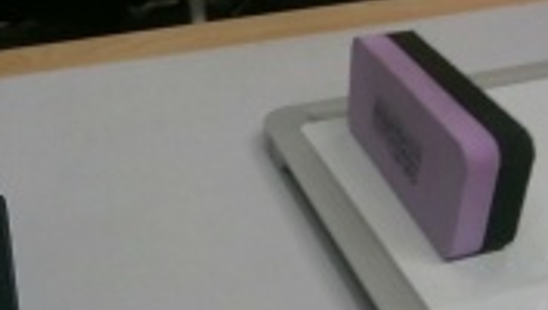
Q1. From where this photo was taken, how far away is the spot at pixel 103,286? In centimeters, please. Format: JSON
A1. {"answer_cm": 26.0}

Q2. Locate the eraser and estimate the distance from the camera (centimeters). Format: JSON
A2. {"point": [438, 147], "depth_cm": 24.3}

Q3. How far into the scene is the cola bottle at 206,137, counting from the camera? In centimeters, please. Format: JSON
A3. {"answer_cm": null}

